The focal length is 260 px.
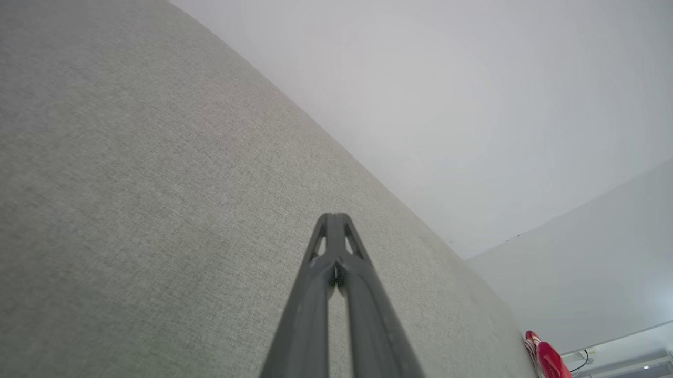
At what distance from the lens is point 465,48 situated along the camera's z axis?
49.4cm

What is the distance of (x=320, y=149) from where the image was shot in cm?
36.3

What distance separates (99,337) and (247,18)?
0.531 metres

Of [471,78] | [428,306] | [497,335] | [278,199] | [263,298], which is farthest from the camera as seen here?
[471,78]

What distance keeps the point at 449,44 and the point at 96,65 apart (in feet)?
1.765

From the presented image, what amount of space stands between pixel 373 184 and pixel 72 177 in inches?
13.87

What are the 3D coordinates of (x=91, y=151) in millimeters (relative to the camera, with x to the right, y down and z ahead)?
(-153, -17, 158)

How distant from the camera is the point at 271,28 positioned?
49.6 centimetres

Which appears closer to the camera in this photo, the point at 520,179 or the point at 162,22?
the point at 162,22

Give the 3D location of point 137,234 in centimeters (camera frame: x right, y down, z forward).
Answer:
(-11.6, 3.3, 15.0)

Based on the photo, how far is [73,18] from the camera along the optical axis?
0.222 metres

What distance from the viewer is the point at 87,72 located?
0.192 meters

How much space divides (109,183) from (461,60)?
57.9 centimetres

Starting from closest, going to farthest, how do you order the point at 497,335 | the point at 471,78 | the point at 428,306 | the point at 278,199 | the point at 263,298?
the point at 263,298 < the point at 278,199 < the point at 428,306 < the point at 497,335 < the point at 471,78

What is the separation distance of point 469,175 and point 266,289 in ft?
2.024

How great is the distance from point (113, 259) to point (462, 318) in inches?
15.81

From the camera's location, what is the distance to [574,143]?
1.867ft

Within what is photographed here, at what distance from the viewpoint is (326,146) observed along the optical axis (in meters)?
0.387

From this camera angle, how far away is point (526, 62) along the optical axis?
1.579 feet

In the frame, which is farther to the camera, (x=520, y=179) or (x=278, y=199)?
(x=520, y=179)

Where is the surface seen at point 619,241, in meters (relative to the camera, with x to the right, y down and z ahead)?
(0.807, 0.179, 0.680)

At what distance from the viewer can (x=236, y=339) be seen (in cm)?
15.6
